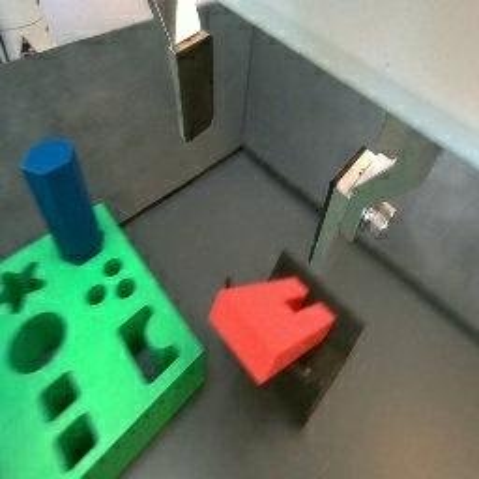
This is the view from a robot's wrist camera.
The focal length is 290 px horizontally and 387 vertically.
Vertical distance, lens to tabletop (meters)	0.316
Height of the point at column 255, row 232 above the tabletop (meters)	0.000
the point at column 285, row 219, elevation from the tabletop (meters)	0.000
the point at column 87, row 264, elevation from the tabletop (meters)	0.049
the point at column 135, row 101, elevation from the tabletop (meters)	0.098
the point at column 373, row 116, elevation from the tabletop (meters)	0.101
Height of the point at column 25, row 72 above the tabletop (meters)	0.151
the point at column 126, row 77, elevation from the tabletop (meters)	0.121
